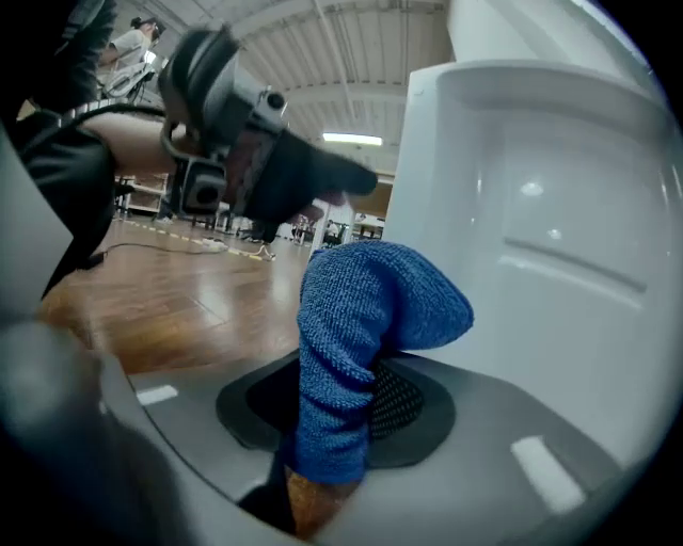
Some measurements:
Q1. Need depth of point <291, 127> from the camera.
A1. As far as I can tell, point <291, 127> is 119.4 inches from the camera.

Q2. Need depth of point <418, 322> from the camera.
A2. As far as I can tell, point <418, 322> is 2.9 inches from the camera.

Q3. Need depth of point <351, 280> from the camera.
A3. As far as I can tell, point <351, 280> is 2.9 inches from the camera.

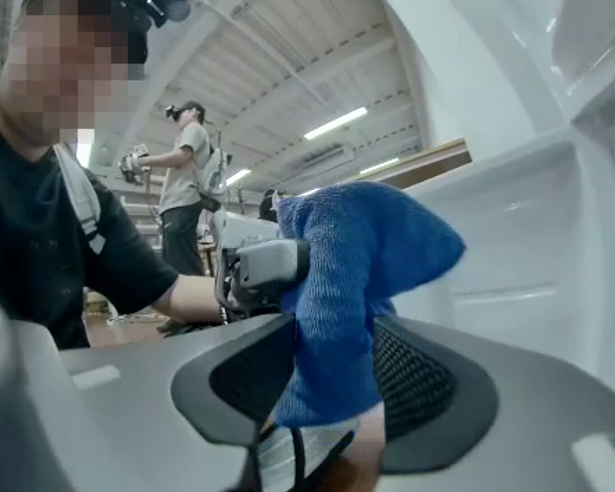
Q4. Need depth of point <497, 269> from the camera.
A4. As far as I can tell, point <497, 269> is 8.3 inches from the camera.

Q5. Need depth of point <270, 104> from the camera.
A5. As far as I can tell, point <270, 104> is 115.3 inches from the camera.

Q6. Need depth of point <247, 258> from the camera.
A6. As far as I can tell, point <247, 258> is 5.9 inches from the camera.

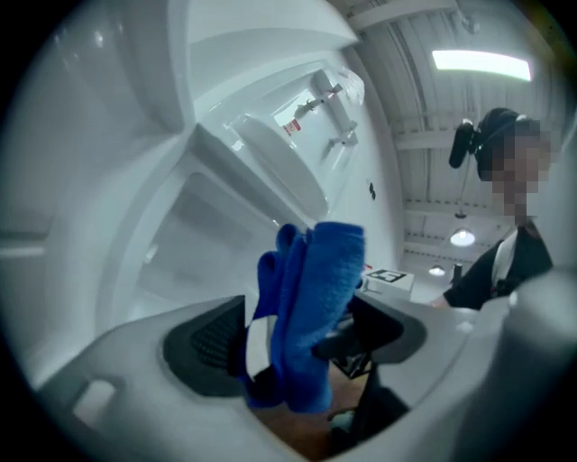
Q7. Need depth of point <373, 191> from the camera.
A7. As far as I can tell, point <373, 191> is 50.8 inches from the camera.

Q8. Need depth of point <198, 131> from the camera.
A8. As far as I can tell, point <198, 131> is 4.6 inches from the camera.

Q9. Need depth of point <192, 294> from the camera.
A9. As far as I can tell, point <192, 294> is 11.0 inches from the camera.

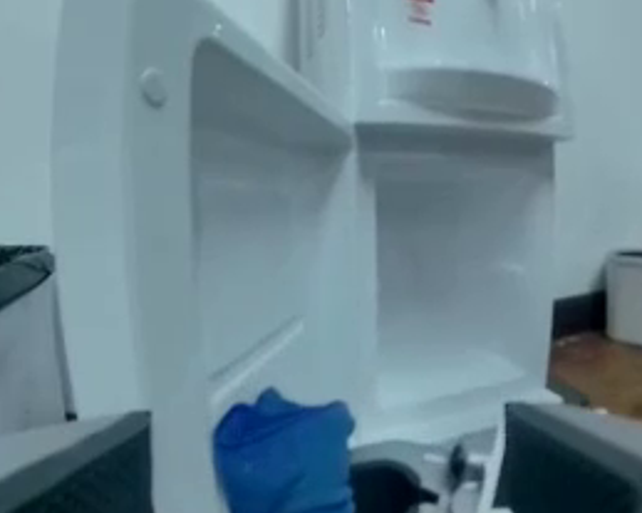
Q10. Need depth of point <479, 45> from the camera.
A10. As far as I can tell, point <479, 45> is 15.3 inches from the camera.

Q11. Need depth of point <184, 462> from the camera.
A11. As far as I can tell, point <184, 462> is 3.7 inches from the camera.

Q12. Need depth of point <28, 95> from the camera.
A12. As far as I can tell, point <28, 95> is 12.2 inches from the camera.

